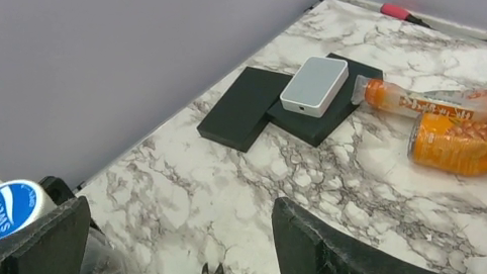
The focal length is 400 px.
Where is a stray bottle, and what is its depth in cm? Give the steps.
Pixel: (460, 147)
Edges: (458, 174), (465, 119)
Size in pixels = sqrt((465 - 458)**2 + (174 - 119)**2) = 55 px
True size ~ 6.5 cm
Depth = focal length * true size / size in pixels = 400 * 6.5 / 55 = 47.3 cm
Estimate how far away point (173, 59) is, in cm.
75.9
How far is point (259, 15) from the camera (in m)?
0.81
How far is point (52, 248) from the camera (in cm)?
11.5
